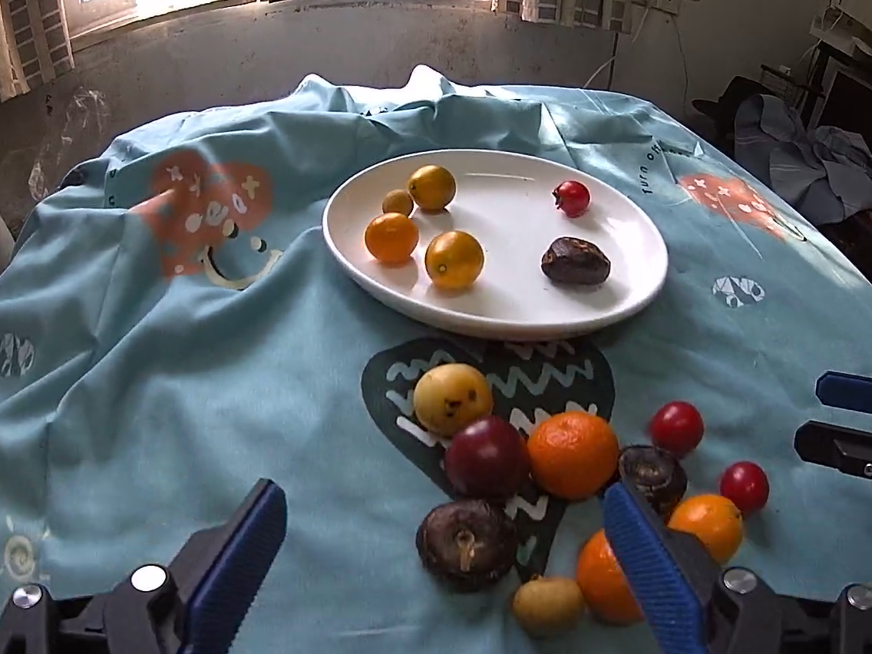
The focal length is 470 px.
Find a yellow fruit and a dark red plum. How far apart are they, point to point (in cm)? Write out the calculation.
Yellow fruit: pixel (453, 397), depth ~ 22.3 cm
Dark red plum: pixel (485, 457), depth ~ 20.3 cm
Gap across the image ~ 2.8 cm
Depth gap = 22.3 - 20.3 = 2.0 cm
Total distance = sqrt(gap across the image**2 + depth gap**2) = sqrt(2.8**2 + 2.0**2) = 3.4 cm
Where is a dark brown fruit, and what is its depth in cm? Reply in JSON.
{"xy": [574, 261], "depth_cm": 30.7}
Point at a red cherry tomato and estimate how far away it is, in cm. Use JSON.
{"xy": [572, 197], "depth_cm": 36.6}
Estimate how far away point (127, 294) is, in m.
0.264
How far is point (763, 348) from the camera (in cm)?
29.5
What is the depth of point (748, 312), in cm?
32.4
